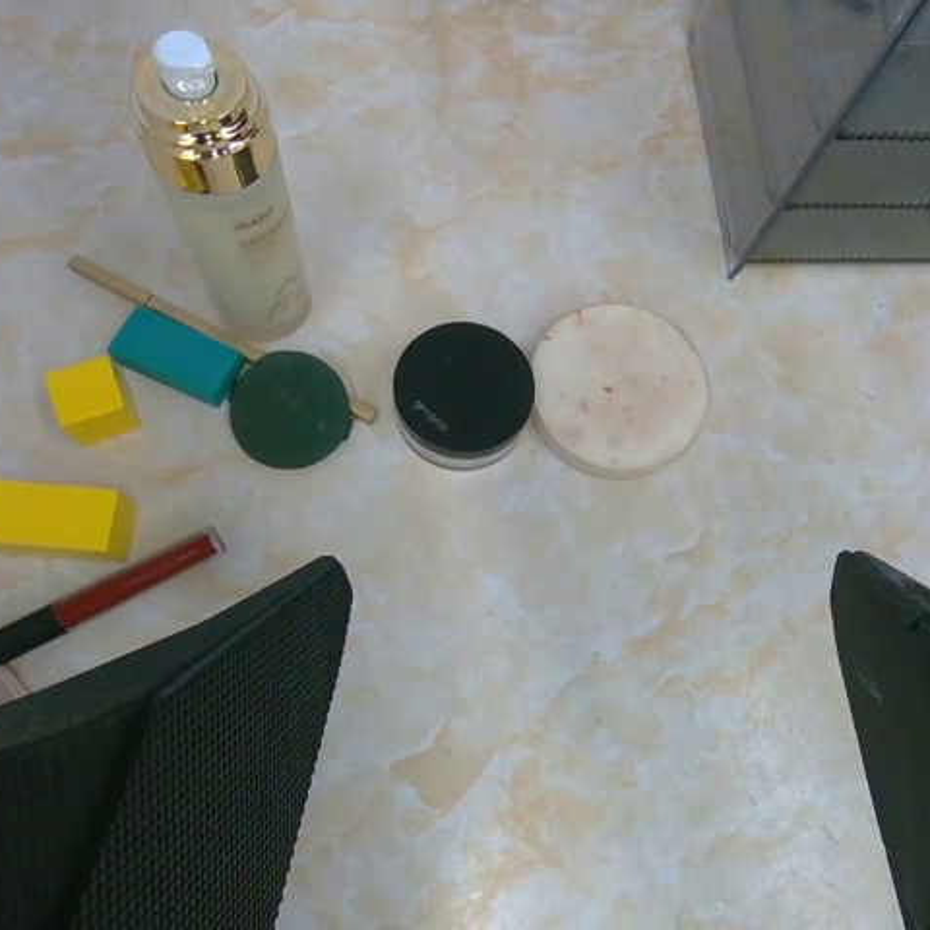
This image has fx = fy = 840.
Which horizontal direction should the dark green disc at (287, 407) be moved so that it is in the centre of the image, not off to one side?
right
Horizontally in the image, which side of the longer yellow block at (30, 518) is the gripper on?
right
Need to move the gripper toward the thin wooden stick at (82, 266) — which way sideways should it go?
left
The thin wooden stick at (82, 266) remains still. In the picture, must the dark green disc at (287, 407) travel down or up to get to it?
up
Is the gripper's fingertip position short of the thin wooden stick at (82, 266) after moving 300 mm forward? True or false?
False
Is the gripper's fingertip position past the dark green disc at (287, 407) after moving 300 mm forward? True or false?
True
